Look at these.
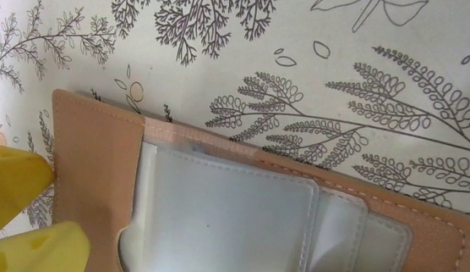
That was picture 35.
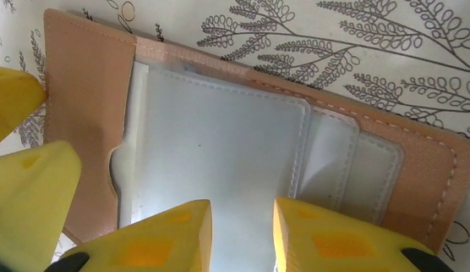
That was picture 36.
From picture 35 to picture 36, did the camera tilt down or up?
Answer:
down
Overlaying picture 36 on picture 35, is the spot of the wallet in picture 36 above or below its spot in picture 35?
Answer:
above
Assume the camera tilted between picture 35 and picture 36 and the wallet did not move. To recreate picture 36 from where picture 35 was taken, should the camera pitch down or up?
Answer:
down
